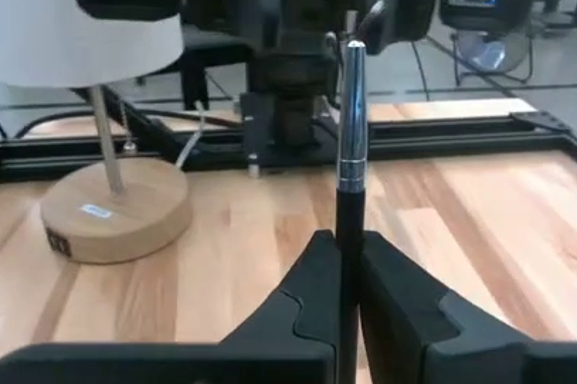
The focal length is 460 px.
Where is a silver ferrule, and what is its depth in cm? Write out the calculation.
Location: (353, 104)
Endpoints: (351, 192), (357, 40)
Size in pixels = √((357 − 351)² + (192 − 40)²) = 152 px
Physical size ≈ 3.0 cm
Depth = focal length × physical size / size in pixels = 460 × 3.0 / 152 = 9.1 cm
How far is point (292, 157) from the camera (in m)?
0.549
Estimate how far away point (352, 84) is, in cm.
9.0
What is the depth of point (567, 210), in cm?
50.1
